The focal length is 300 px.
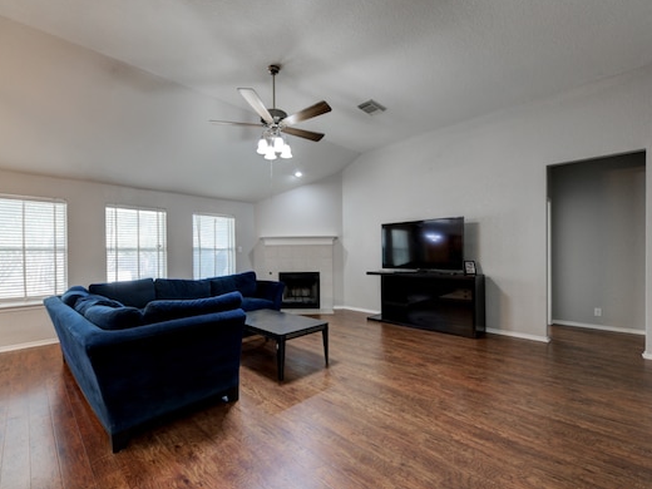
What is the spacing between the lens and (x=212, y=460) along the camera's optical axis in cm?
176

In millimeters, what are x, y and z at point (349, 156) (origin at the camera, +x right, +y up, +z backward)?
(433, 1738, -6082)

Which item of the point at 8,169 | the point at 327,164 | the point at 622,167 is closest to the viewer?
the point at 8,169

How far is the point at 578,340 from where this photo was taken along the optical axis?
415 cm

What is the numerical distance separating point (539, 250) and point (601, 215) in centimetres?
143

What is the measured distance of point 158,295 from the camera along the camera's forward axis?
4501 mm

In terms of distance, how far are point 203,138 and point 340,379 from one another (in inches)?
150

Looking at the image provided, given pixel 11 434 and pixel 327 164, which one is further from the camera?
pixel 327 164

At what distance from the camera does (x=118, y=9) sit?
2.40 meters

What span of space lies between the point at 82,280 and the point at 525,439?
5728 mm

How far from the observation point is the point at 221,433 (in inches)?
80.6

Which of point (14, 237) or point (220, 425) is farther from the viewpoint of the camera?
point (14, 237)

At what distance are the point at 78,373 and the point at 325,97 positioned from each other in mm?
3875

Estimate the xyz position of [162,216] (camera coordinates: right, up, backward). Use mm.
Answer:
(-3127, 526, -5620)

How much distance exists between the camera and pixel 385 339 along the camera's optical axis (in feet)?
14.0

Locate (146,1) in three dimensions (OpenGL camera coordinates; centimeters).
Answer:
(-141, 188, -235)

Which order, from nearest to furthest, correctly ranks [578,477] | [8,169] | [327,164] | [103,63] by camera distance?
1. [578,477]
2. [103,63]
3. [8,169]
4. [327,164]

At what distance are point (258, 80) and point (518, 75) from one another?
292 centimetres

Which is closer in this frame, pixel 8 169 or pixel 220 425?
pixel 220 425

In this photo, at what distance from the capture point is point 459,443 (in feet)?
6.44

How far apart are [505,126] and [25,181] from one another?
6.74 meters

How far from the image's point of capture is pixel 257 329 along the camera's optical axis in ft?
10.3

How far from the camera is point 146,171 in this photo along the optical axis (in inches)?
188
